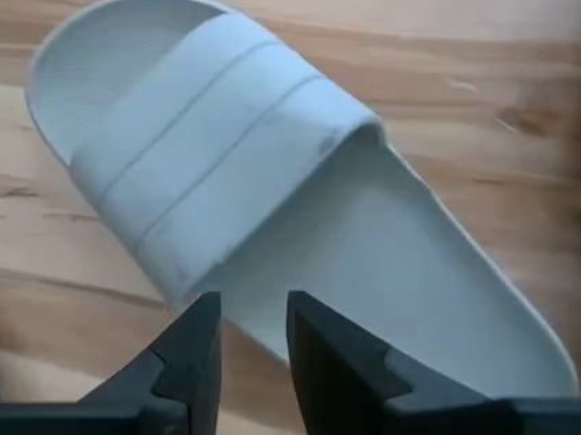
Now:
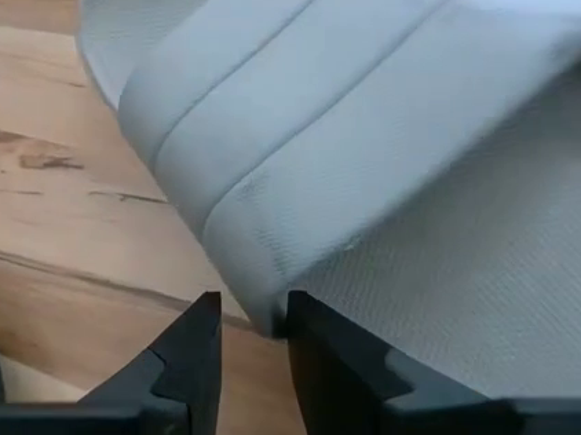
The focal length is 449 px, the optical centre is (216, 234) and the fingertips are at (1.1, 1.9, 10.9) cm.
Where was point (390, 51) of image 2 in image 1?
[240, 139]
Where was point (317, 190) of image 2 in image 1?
[202, 226]
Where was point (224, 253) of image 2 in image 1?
[151, 268]
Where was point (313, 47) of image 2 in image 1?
[195, 135]
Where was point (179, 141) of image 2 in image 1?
[114, 194]
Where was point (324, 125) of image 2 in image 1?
[204, 186]
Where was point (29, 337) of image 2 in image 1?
[4, 329]
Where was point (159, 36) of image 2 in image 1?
[90, 110]
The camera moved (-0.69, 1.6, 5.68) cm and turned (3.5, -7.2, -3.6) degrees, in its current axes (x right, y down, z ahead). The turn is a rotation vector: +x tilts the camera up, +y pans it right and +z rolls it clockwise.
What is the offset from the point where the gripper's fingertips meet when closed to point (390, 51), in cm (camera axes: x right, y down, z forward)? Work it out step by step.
Match in image 1: (240, 139)
Lens distortion: small
Without the rotation = (240, 139) rotated by (-3.5, 7.2, 3.6) degrees = (302, 170)
Shift in y = 170 - 51 = 119 px
Pixels from centre = 170 - 234 = -64 px
Depth = (focal length * move down - pixels from centre * move ahead) / shift = (449 * 1.6 - (-64) * 5.68) / 119 = (718.4 - (-363.52)) / 119 = 1081.92 / 119 = 9.1 cm
Right of the camera = (x - centre x) * depth / focal length = (390 - 216) * 9.1 / 449 = 3.5 cm
Down from the camera = (y - centre y) * depth / focal length = (51 - 234) * 9.1 / 449 = -3.7 cm
Offset = (right, down, depth) - fingertips = (3.5, -3.7, 9.1) - (1.1, 1.9, 10.9) = (2.4, -5.6, -1.8) cm
Between the fingers? no
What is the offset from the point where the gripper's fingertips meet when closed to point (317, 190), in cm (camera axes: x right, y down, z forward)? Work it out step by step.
Match in image 1: (202, 226)
Lens distortion: small
Without the rotation = (202, 226) rotated by (-3.5, 7.2, 3.6) degrees = (258, 254)
Shift in y = 254 - 190 = 64 px
Pixels from centre = 254 - 234 = 20 px
Depth = (focal length * move down - pixels from centre * move ahead) / shift = (449 * 1.6 - 20 * 5.68) / 64 = (718.4 - 113.6) / 64 = 604.8 / 64 = 9.4 cm
Right of the camera = (x - centre x) * depth / focal length = (317 - 216) * 9.4 / 449 = 2.1 cm
Down from the camera = (y - centre y) * depth / focal length = (190 - 234) * 9.4 / 449 = -0.9 cm
Offset = (right, down, depth) - fingertips = (2.1, -0.9, 9.4) - (1.1, 1.9, 10.9) = (1.0, -2.8, -1.5) cm
Between the fingers? no
